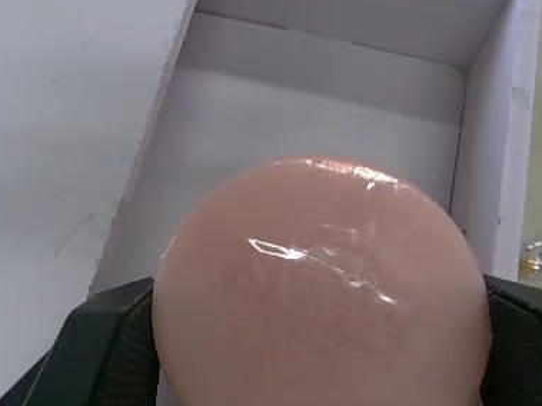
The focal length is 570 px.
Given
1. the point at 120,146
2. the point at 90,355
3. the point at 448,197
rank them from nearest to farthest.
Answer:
1. the point at 90,355
2. the point at 120,146
3. the point at 448,197

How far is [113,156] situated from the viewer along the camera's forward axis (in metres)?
0.105

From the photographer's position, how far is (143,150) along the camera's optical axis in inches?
4.19

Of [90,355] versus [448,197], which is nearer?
[90,355]

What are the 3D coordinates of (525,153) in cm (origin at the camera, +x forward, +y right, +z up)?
(11.9, 5.3, 1.0)

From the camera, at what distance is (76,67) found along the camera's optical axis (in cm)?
11.4

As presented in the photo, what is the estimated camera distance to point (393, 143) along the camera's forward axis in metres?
0.158

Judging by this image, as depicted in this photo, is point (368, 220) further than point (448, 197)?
No

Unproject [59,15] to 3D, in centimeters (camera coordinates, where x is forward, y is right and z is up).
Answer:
(11.9, -4.4, 3.9)

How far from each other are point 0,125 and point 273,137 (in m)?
0.070

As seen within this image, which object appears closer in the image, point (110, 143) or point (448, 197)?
point (110, 143)

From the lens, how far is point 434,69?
0.549 ft

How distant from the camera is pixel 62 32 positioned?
11.8 cm

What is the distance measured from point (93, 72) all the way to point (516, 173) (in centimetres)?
8.8

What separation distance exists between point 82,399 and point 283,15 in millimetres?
128

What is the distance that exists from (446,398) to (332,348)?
19 mm

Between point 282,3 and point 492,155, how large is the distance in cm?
7.3

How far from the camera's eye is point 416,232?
0.097m

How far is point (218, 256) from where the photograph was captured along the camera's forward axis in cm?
9.7

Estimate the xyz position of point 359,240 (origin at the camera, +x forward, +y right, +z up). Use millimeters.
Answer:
(96, 15, -6)

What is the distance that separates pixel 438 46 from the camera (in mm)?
163

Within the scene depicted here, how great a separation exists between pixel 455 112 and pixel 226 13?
0.072 meters

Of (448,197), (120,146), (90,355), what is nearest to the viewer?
(90,355)
